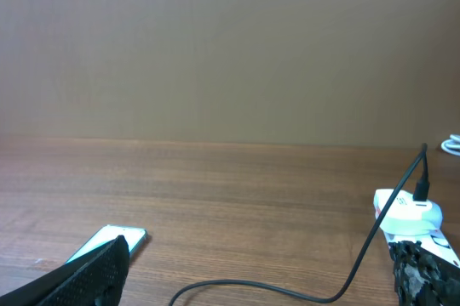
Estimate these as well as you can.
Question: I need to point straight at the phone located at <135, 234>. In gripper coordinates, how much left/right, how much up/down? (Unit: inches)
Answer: Left: 6.6 inches and down: 6.9 inches

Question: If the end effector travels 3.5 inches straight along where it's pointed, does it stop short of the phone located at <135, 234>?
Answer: Yep

